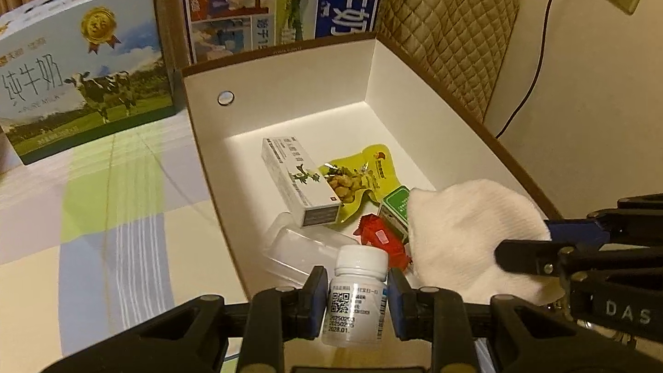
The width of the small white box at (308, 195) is 4cm.
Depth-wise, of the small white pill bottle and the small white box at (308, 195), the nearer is the small white pill bottle.
